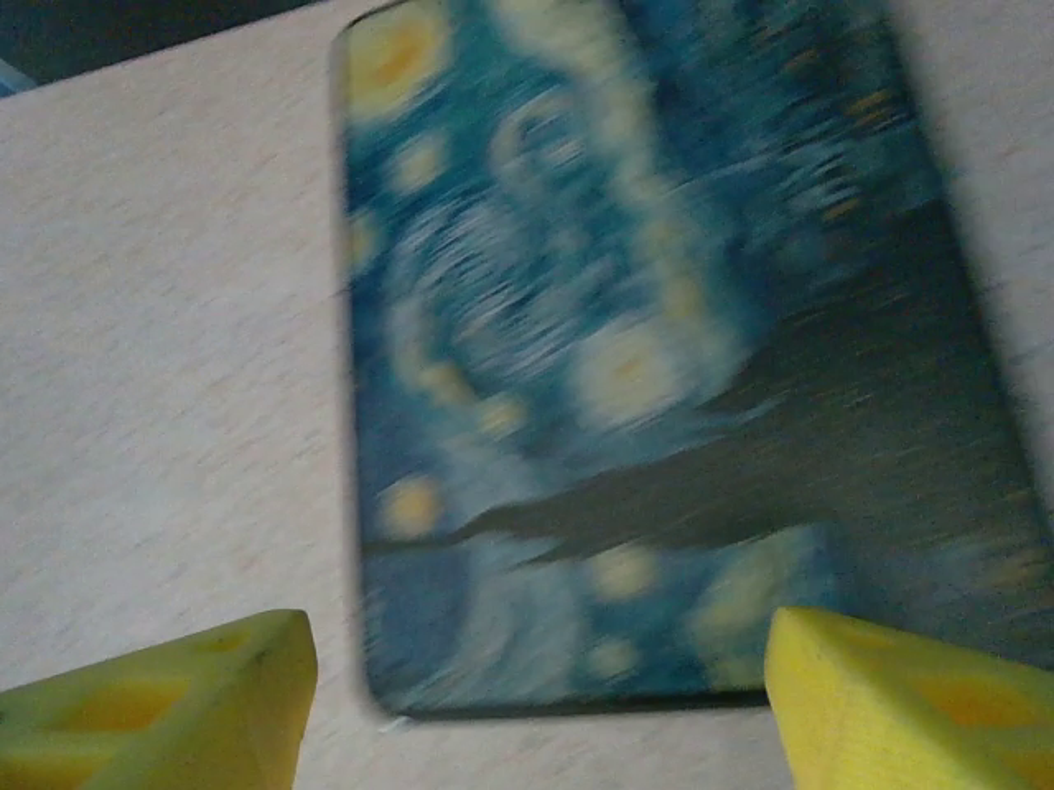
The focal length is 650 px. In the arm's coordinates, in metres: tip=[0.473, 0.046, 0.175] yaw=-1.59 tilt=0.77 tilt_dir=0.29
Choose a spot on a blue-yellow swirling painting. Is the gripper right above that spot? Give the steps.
Blue-yellow swirling painting: pixel (659, 364)
Where the gripper would land: (622, 613)
Offset right in the image ~ 0.013 m
Offset up in the image ~ 0.063 m
Image right, in the arm's axes = (cos(yaw), sin(yaw)) = (cos(-1.59), sin(-1.59)) = (-0.019, -1.000)
Image up, in the arm's axes = (-sin(yaw), cos(yaw)) = (1.000, -0.019)
Move = offset right * image right + offset up * image up = 0.013 * (-0.019, -1.000) + 0.063 * (1.000, -0.019) = (0.063, -0.014) m
Goal = tip + move = (0.473, 0.046) + (0.063, -0.014) = (0.536, 0.032) m
Distance to move = sqrt(0.063**2 + (-0.014)**2) = 0.065 m
Lined up (within 0.02 m)? 0.065 >= 0.02, so no
